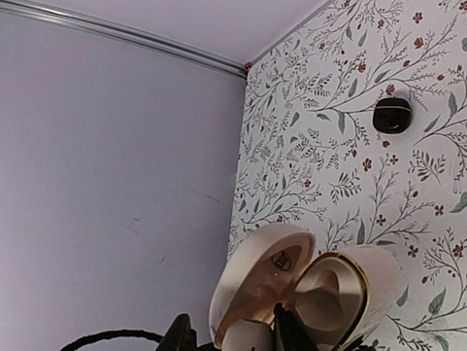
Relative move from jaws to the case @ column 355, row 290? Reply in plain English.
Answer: In the end effector's own frame, reaching the case @ column 355, row 290 takes a move of 3.0 centimeters to the right, 2.5 centimeters up and 0.9 centimeters back.
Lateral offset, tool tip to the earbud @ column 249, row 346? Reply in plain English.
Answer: To be in line with the earbud @ column 249, row 346, the fingertips should slide 0.4 centimeters to the right.
